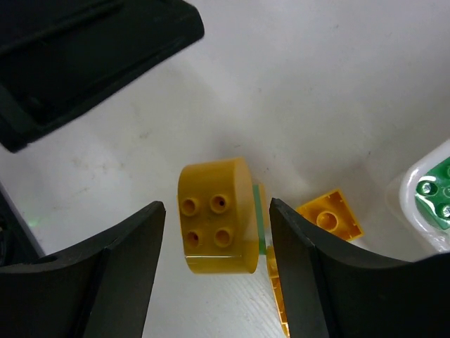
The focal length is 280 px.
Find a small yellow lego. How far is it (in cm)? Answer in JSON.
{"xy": [328, 211], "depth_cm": 17.1}
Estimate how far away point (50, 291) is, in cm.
5.5
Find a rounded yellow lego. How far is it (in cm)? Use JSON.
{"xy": [216, 202], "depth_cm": 13.6}
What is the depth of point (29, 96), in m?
0.082
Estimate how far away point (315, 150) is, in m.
0.194
